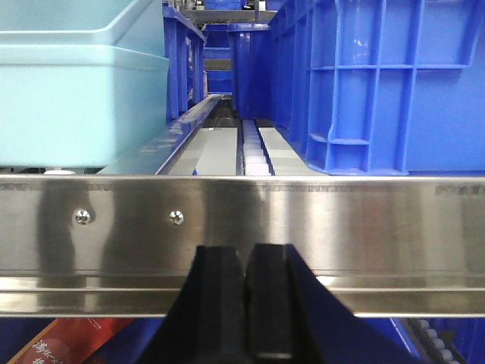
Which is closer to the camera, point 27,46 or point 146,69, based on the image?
point 27,46

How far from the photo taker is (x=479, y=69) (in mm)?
274

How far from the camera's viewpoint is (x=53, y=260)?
231 millimetres

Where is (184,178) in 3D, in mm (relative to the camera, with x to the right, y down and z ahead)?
(-35, 5, 223)

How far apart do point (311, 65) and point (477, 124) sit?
0.446 feet

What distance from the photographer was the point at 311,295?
85 millimetres

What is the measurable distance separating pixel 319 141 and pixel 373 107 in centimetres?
4.5

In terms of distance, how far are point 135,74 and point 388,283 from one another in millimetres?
284

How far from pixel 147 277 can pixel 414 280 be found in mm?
166

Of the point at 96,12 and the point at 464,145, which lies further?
the point at 96,12

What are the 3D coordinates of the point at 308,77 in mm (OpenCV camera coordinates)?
(55, -76, 311)

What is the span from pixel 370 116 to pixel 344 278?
119mm

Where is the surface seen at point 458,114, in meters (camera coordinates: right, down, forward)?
(0.164, -0.042, 0.286)

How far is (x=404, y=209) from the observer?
0.229 m

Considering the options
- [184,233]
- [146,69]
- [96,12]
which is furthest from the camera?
[96,12]

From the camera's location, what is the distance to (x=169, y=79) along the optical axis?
52.6 cm

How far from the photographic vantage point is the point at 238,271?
0.097 m

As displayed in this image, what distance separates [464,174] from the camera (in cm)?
30.7

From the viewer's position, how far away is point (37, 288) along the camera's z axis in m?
0.235

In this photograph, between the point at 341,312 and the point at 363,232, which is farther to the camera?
the point at 363,232

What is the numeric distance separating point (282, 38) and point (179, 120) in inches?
7.79

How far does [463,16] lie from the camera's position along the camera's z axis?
262 millimetres

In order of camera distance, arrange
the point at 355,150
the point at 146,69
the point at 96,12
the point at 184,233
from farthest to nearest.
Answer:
1. the point at 96,12
2. the point at 146,69
3. the point at 355,150
4. the point at 184,233
